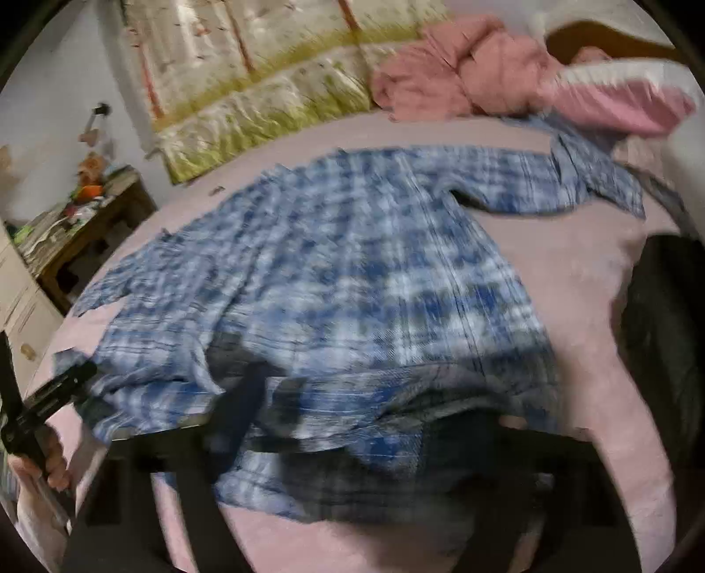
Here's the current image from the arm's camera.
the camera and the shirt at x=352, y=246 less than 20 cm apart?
no
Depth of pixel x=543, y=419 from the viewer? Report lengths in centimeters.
roughly 10.2 cm
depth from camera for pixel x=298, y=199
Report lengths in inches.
roughly 16.9 in
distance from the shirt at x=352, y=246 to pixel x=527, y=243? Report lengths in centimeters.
roughly 17.4 cm
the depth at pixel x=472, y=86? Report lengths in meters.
roughly 0.522 m
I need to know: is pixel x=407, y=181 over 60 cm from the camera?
no
